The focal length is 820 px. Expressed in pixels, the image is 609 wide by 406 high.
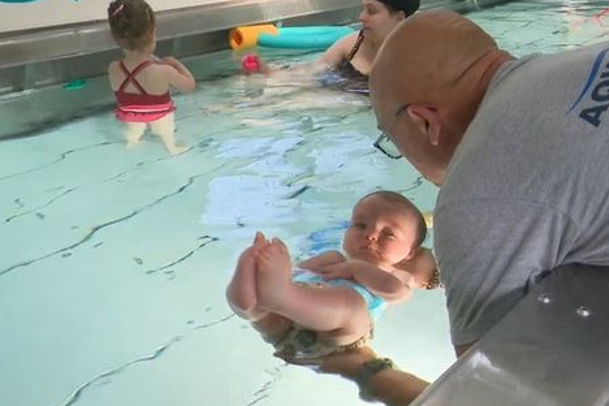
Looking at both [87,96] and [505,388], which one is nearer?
[505,388]

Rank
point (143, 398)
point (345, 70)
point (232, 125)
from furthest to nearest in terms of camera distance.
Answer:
point (345, 70) > point (232, 125) > point (143, 398)

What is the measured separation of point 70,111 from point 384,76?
385cm

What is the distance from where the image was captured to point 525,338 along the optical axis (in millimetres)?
1051

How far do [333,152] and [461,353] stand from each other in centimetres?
289

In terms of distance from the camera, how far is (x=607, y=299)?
1156 mm

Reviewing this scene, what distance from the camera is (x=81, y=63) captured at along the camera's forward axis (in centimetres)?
588

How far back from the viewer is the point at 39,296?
8.98 ft

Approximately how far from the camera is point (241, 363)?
2.37 m

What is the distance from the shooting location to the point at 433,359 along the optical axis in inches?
92.9

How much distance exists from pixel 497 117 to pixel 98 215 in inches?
95.6

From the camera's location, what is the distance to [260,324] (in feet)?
8.01

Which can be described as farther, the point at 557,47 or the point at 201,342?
the point at 557,47

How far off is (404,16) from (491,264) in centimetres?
420

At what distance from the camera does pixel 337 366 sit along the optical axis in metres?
2.31

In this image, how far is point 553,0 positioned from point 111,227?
27.6 feet

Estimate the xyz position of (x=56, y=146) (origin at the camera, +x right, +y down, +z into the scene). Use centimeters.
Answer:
(-131, -30, 432)

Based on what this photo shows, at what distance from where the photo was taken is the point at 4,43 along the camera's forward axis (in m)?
5.30

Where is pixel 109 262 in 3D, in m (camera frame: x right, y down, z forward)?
(-0.71, 0.21, 2.97)

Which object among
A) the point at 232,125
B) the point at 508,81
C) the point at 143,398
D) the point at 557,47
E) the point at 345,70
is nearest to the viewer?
the point at 508,81

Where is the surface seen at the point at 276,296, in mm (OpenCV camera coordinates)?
(-74, 246, 2165)

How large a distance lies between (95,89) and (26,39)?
54 centimetres

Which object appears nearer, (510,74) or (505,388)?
(505,388)
